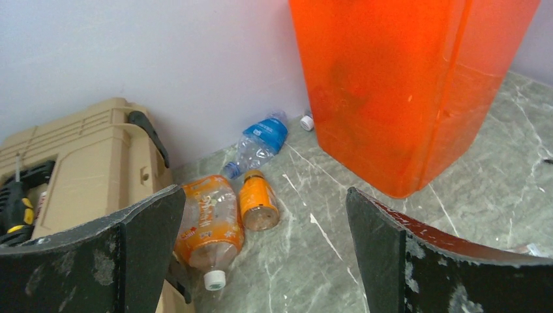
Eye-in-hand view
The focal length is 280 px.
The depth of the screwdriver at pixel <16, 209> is 12.7 in.
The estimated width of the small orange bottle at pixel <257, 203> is 2.4 in.
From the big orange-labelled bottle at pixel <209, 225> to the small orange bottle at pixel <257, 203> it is 3.3 in.
